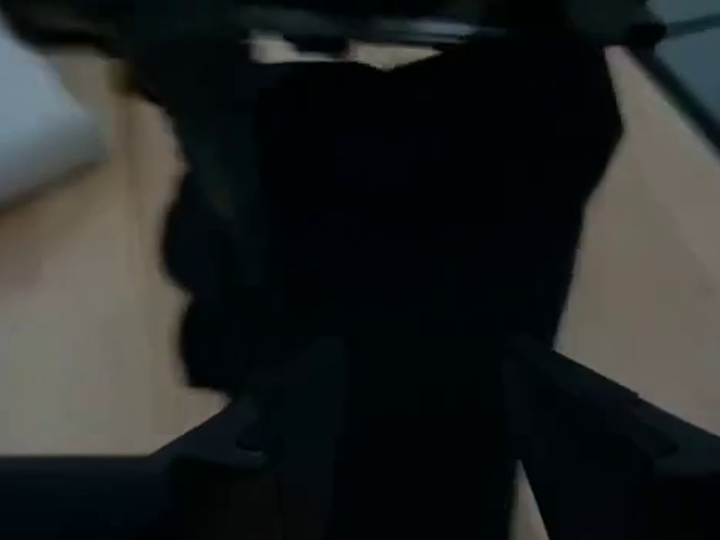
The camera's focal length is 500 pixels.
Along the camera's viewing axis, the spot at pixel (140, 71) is 4.5 in out.
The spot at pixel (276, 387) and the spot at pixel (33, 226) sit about 10.4 in from each other.
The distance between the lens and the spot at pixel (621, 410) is 2.7 in.
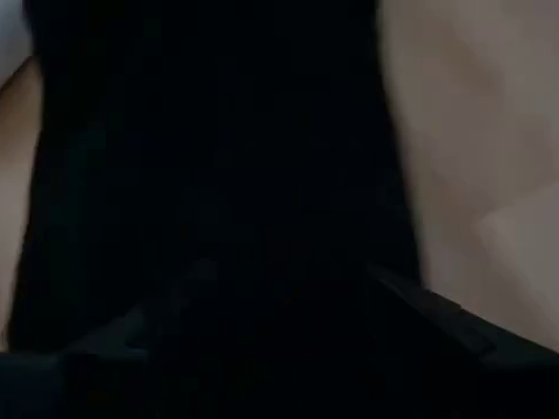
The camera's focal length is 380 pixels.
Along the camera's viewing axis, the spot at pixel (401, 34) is 7.9 in out.
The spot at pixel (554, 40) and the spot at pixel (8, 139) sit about 12.5 in from each other.
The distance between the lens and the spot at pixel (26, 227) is 8.3 in.
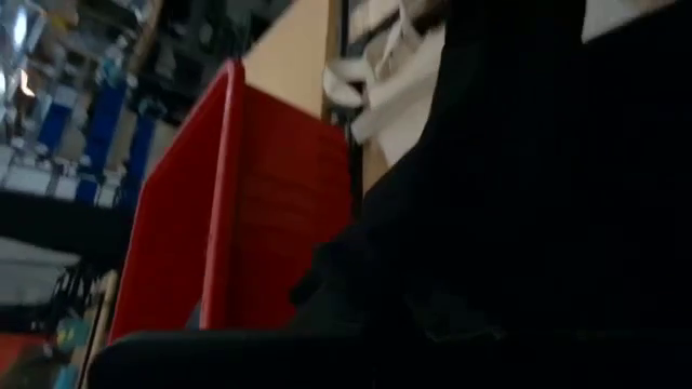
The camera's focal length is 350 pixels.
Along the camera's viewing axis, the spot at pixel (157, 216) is 26.9 in out.
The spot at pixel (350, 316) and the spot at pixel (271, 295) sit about 12.7 in from each other.
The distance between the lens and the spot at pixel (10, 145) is 174.7 in.
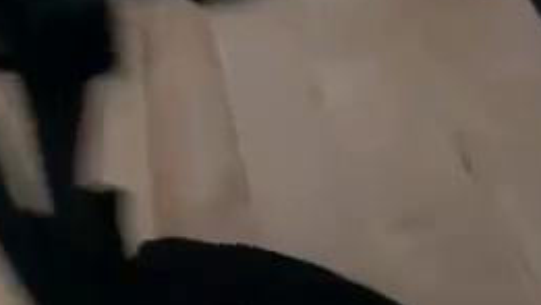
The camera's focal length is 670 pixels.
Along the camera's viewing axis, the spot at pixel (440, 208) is 12.1 in out.
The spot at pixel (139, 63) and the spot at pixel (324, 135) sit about 5.4 in from each other.
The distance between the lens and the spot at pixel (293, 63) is 15.2 in.
